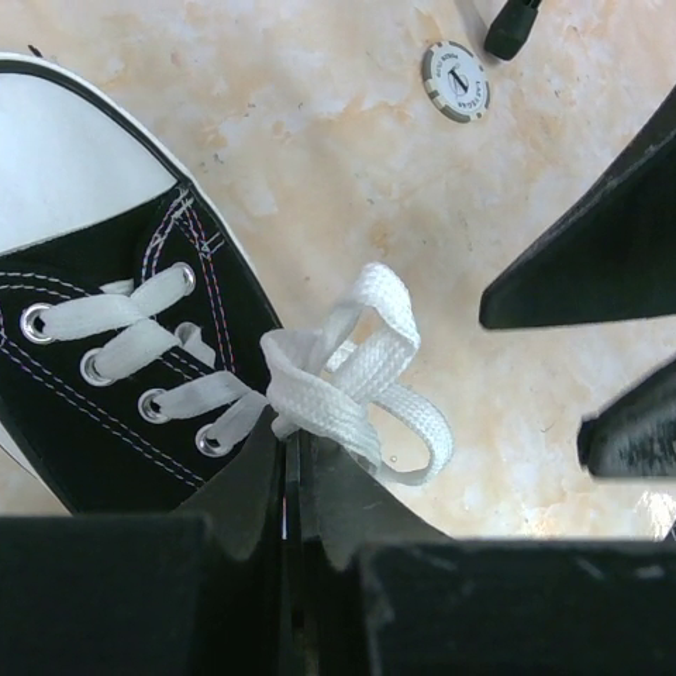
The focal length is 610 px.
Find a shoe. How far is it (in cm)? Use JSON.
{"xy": [93, 316], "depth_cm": 14.5}
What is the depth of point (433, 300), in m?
0.259
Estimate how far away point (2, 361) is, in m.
0.144
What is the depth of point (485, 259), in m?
0.279
